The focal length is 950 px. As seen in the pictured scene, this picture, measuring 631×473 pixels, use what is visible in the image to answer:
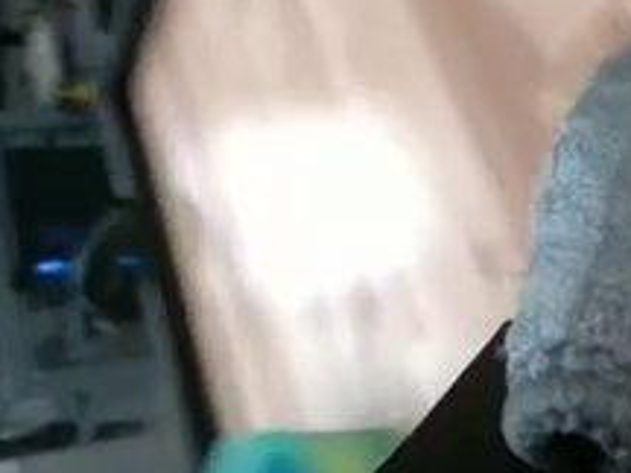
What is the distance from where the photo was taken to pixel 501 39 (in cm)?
30.2

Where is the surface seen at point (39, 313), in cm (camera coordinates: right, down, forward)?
(-96.2, 27.2, 358.4)

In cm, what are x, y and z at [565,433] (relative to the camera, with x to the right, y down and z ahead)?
(2.1, 1.7, 7.9)

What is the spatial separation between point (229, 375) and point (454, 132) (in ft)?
0.93

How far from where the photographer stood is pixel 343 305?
0.43 metres

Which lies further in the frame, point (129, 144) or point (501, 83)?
point (129, 144)

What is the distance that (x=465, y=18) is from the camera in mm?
319

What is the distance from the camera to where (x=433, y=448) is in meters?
0.07

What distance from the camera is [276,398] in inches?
19.99

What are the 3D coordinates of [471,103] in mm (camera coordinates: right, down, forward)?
(54, -46, 320)

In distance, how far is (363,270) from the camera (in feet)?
1.33

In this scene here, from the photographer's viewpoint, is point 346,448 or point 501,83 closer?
point 501,83

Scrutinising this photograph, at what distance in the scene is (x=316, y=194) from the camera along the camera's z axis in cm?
44.1

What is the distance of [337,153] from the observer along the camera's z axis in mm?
419

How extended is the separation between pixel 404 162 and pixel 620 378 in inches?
11.23

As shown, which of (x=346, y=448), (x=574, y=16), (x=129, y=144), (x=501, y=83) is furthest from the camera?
(x=129, y=144)

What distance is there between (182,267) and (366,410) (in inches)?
9.78

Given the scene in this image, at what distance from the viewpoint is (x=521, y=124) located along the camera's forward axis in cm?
29.6

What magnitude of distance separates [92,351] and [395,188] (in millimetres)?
3496

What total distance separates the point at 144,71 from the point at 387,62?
1.120 ft

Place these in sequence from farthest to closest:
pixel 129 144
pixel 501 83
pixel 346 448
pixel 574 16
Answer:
pixel 129 144 > pixel 346 448 > pixel 501 83 > pixel 574 16

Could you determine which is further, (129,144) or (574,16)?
(129,144)

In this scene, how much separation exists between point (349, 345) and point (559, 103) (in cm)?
18.0
